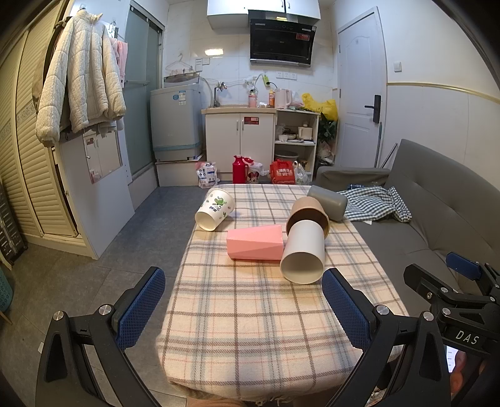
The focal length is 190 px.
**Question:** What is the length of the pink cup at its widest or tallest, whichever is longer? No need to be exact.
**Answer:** Probably 0.10 metres.

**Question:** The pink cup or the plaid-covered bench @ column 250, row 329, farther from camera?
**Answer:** The pink cup.

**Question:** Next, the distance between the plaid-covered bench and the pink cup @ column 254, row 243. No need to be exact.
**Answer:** About 0.14 metres.

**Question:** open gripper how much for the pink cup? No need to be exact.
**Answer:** I'd estimate 0.06 metres.

